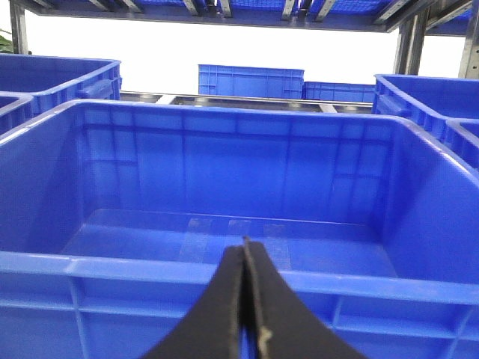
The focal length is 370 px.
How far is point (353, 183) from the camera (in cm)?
49.8
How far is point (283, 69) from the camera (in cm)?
146.5
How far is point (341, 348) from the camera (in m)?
0.063
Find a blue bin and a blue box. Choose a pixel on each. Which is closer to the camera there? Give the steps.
Blue bin: pixel (218, 80), depth ≈ 147.7 cm
Blue box: pixel (87, 76), depth ≈ 63.5 cm
Compare the depths: 63.5 < 147.7
Closer: blue box
